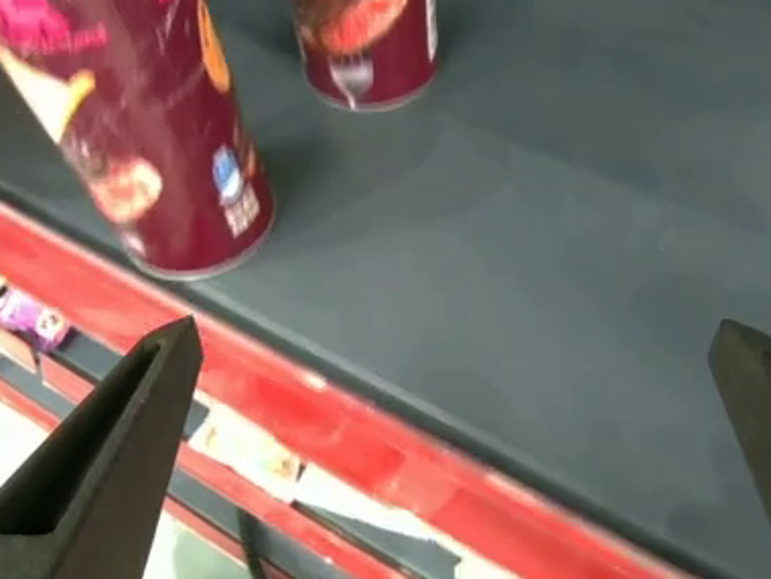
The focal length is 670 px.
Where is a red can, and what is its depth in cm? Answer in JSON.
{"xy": [112, 61], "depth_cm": 17.9}
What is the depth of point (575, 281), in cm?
25.7
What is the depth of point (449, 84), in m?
0.313
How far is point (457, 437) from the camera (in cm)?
23.0
